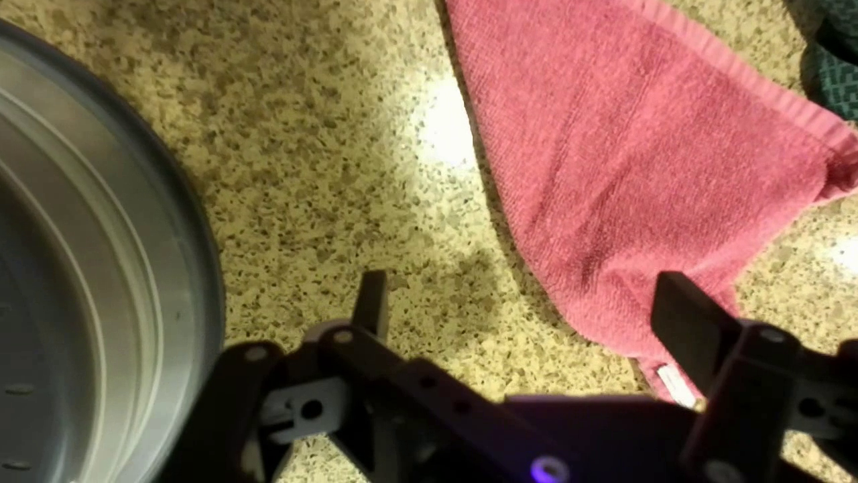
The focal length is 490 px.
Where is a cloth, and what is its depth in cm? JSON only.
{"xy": [630, 167], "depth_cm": 24.9}
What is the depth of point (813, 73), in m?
0.275
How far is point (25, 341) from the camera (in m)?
0.143
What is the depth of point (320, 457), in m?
0.254
